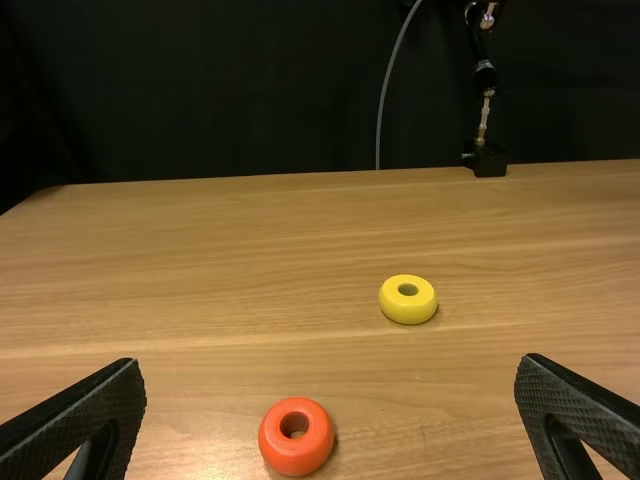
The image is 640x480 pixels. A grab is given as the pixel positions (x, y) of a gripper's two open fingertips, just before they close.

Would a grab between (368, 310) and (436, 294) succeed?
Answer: Yes

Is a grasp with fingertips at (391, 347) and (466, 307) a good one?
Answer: No

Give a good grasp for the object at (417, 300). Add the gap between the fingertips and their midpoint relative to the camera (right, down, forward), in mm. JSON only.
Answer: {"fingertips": [[365, 300], [449, 311]], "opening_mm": 69, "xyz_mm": [70, 57, 328]}

